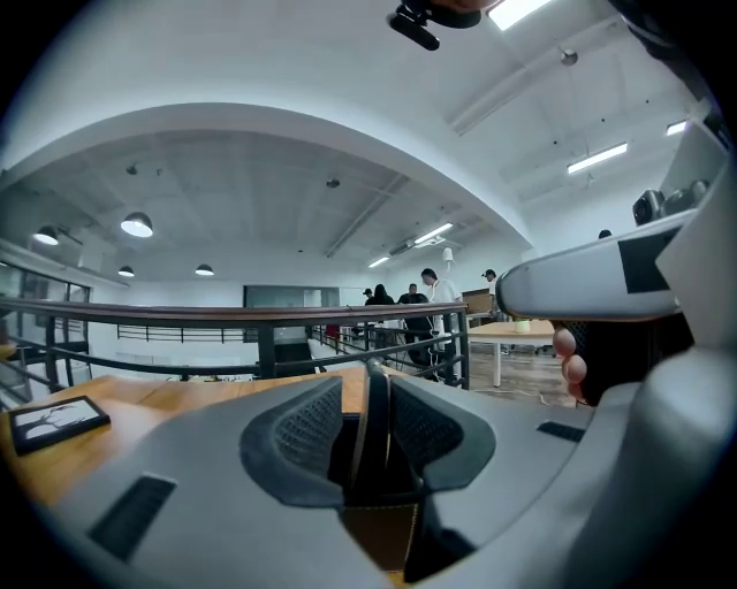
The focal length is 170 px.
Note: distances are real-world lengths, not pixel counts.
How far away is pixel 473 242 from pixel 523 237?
2.244 metres

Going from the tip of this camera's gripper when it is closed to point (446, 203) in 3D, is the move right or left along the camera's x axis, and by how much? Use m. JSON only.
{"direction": "right", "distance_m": 2.137}

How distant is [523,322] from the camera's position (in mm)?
1224

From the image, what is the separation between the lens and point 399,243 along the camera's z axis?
678.7cm

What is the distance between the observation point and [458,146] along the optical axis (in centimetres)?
218.1

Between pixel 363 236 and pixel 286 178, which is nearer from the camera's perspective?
pixel 286 178

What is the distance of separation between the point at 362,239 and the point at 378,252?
1315 millimetres

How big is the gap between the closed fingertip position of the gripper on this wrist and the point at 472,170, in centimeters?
340.7

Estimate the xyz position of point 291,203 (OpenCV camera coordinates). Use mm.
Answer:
(-1990, -2340, 3989)

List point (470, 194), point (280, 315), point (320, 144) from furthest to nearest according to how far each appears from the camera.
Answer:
point (470, 194), point (320, 144), point (280, 315)

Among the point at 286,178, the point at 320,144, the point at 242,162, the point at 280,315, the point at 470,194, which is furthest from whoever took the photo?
the point at 286,178

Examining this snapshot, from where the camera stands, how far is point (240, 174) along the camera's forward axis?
8.699 ft

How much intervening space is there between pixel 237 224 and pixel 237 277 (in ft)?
6.661

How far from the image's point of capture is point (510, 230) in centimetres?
303.3

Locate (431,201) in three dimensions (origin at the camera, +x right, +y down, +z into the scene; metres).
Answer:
(1.691, -2.486, 4.253)

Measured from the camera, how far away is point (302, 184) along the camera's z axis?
3408mm

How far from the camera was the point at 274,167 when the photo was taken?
2.743 m

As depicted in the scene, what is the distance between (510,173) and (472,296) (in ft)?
12.767

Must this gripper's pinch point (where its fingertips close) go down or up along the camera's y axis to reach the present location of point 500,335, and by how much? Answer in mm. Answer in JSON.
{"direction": "down", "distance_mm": 331}

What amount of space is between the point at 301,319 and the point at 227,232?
6.085 meters

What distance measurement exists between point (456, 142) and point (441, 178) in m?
1.390

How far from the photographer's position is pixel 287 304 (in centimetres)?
660.6

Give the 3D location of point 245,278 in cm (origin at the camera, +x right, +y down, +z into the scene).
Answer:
(-449.0, -52.0, 556.8)

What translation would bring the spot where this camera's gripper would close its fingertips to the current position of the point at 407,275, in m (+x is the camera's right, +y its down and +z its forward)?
(1.664, -0.830, 7.372)

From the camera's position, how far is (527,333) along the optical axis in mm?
1149

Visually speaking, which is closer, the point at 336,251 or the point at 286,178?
the point at 286,178
